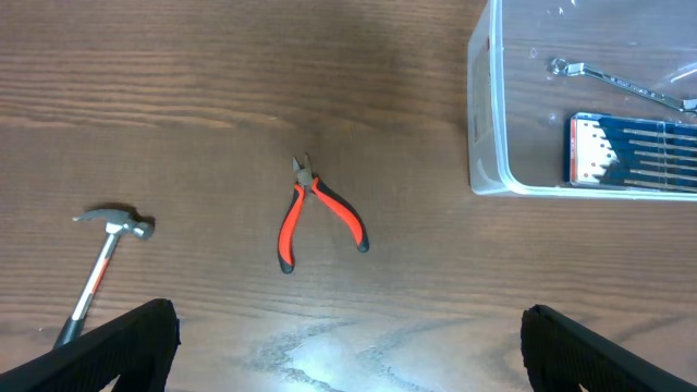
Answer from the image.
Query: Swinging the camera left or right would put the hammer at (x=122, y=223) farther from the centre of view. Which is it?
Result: right
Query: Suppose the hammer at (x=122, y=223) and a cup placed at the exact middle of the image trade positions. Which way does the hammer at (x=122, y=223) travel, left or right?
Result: right
